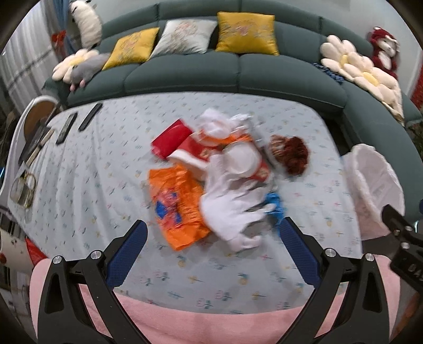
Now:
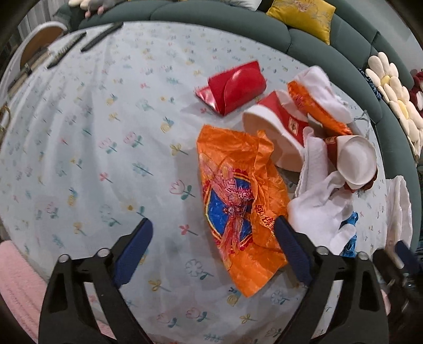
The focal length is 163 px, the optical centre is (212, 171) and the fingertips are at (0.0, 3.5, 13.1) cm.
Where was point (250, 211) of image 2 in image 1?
[177, 207]
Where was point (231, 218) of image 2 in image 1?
[169, 212]
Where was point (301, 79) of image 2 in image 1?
[199, 123]
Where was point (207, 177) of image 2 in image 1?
[154, 195]
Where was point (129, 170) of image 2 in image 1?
[121, 200]
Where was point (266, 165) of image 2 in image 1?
[187, 181]
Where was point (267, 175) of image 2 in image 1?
[189, 186]
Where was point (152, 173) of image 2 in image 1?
[133, 199]
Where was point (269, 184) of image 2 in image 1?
[190, 190]
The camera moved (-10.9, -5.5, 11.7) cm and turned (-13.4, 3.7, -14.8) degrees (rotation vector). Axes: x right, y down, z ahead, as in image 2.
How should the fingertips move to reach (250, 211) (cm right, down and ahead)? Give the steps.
In image 1: (177, 207)
Lens distortion: small
Without the rotation = (177, 207) rotated by (13.4, -3.7, 14.8) degrees = (163, 158)
Parallax in x = 163 − 250 = -87 px
Pixels from centre = 163 − 212 = -49 px
Depth = (focal length × move right − pixels from centre × move ahead) / parallax = (163 × (-10.9) − (-49) × 11.7) / (-87) = (-1776.7 − (-573.3)) / (-87) = -1203.4 / (-87) = 13.8 cm
Right of the camera ≈ 3.4 cm
Down from the camera ≈ 3.5 cm
From the fingertips = (right, down, depth) − fingertips = (3.4, 3.5, 13.8) − (0.0, 3.5, 13.1) = (3.4, 0.0, 0.7) cm
Between the fingers? maybe
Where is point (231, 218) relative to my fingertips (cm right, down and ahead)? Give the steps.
In image 1: (169, 212)
Lens distortion: too large to triangulate
Depth ≈ 13.5 cm
Right of the camera ≈ 1.7 cm
Down from the camera ≈ 4.0 cm
From the fingertips = (right, down, depth) − fingertips = (1.7, 4.0, 13.5) − (0.0, 3.5, 13.1) = (1.7, 0.5, 0.4) cm
Between the fingers? yes
